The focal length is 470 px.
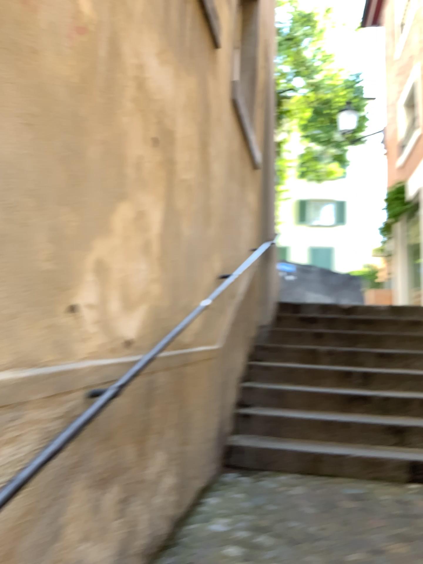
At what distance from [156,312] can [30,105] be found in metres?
0.98

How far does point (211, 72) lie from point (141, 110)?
135 cm

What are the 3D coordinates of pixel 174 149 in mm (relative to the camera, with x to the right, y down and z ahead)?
(-169, -575, 2084)

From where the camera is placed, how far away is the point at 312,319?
4863 millimetres

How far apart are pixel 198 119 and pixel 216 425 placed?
1.83 metres

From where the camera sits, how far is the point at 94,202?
135 centimetres

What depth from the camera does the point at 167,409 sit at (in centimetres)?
198

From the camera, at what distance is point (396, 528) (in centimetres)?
215

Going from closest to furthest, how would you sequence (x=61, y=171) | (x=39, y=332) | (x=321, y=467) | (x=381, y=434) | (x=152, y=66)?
(x=39, y=332), (x=61, y=171), (x=152, y=66), (x=321, y=467), (x=381, y=434)

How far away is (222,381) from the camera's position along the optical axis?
318cm

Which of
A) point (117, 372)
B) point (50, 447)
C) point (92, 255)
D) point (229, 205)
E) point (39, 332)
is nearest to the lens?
point (50, 447)

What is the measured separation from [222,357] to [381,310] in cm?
236

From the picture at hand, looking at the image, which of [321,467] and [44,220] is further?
[321,467]

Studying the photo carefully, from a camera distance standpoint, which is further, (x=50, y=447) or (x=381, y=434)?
(x=381, y=434)

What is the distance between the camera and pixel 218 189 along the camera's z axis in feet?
10.1

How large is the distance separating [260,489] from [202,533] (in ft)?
2.16

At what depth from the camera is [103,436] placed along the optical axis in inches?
54.6

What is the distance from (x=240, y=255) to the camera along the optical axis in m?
4.07

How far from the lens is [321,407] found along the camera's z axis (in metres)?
3.56

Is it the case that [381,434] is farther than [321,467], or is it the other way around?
[381,434]

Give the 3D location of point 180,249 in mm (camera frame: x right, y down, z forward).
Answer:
(-149, -147, 2215)

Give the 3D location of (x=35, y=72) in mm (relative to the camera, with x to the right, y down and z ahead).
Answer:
(-400, -469, 1070)

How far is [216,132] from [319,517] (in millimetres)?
2251
